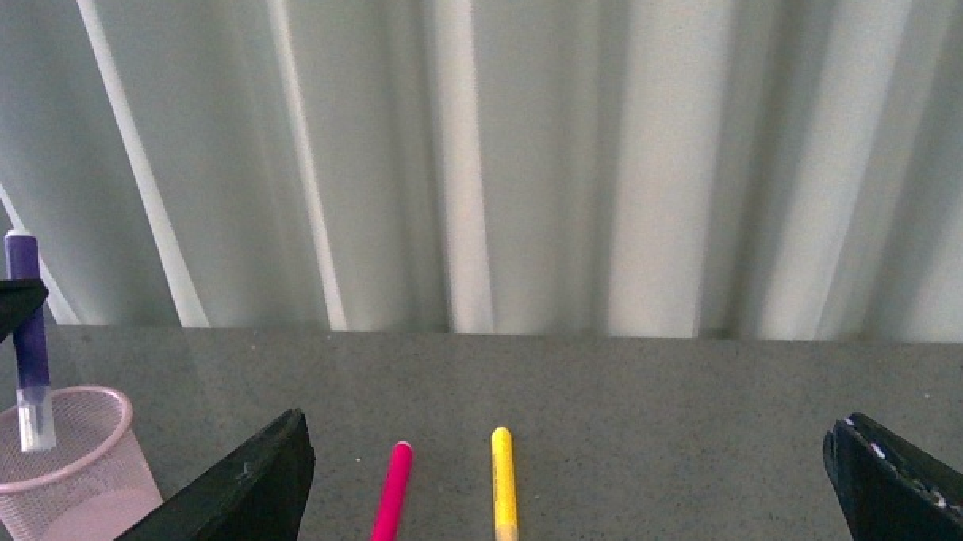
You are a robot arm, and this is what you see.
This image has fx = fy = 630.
To find the pink pen @ (389, 511) in the image after spotting the purple pen @ (37, 429), should I look left or right?
Right
If the pink pen @ (389, 511) tows the pink cup behind it, which way is the pair heading in the image, left or right?
Right
If the picture were flipped upside down, would the purple pen @ (37, 429) be below the pink pen @ (389, 511)?
Yes
